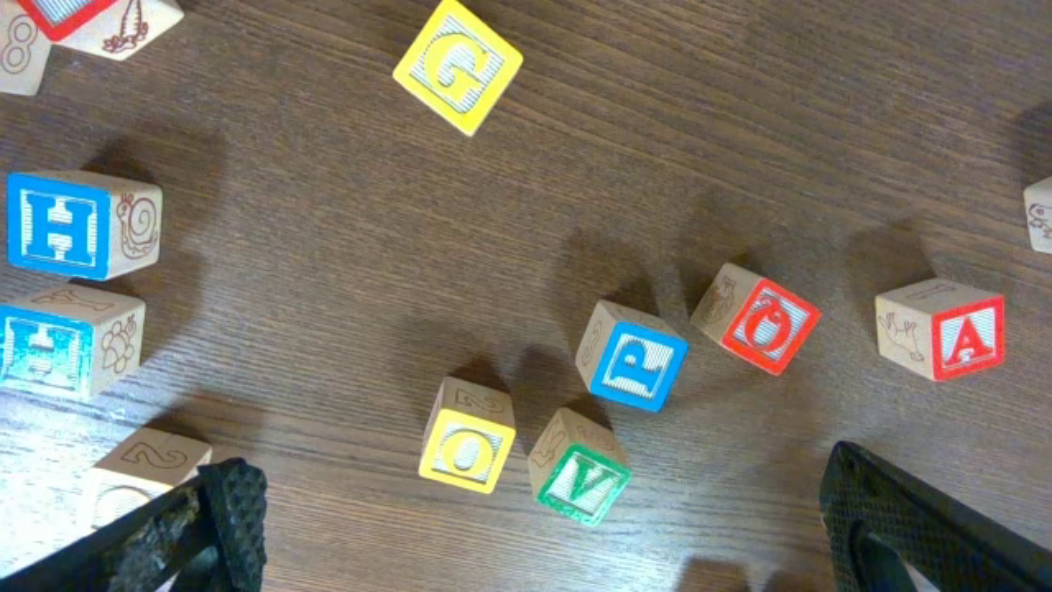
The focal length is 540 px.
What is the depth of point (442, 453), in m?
0.20
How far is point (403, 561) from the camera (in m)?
0.25
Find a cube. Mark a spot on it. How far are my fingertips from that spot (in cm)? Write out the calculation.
Where the fingertips would meet: pixel (521, 486), depth ≈ 9.5 cm
Cube: pixel (457, 66), depth ≈ 16.8 cm
Ahead = object depth - fingertip depth = 16.8 - 9.5 = 7.3 cm
Right of the fingertips ≈ -2.1 cm
Down from the fingertips ≈ -10.6 cm
Total distance = √(ahead² + right² + down²) = √(7.3² + (-2.1)² + (-10.6)²) = 13.0 cm
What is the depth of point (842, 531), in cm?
8.1
